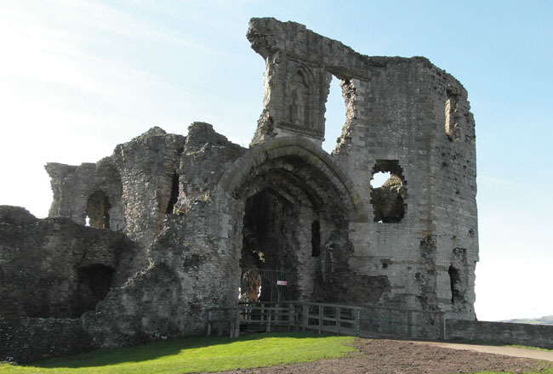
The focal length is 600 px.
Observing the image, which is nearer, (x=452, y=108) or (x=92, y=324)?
(x=92, y=324)

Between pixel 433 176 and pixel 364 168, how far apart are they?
2.43 m

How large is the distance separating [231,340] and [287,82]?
9.52 m

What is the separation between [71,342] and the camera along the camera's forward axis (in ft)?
51.4

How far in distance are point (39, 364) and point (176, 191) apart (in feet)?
28.2

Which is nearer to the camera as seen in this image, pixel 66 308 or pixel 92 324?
pixel 92 324

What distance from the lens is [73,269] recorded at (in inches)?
765

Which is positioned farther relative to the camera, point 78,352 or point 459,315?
point 459,315

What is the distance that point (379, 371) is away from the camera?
10.6 m

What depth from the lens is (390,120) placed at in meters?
22.0

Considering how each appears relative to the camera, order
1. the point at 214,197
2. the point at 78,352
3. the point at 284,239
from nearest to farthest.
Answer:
the point at 78,352 < the point at 214,197 < the point at 284,239

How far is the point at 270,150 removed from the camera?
66.1ft

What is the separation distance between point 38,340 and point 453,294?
1372 centimetres

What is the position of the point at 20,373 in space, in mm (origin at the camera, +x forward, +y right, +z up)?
(11055, -4688, -3425)

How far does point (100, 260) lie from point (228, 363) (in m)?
9.93

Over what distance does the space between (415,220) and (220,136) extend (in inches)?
287

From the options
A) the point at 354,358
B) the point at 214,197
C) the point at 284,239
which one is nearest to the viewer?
the point at 354,358

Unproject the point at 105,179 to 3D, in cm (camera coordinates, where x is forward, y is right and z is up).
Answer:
(2398, -682, 29)

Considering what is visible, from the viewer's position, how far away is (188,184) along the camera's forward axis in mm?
19062

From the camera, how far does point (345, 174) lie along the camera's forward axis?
21.2 m

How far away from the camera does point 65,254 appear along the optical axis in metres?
19.2

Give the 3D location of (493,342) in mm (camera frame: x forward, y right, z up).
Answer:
(15789, 5671, -4067)

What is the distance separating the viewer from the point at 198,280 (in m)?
17.6
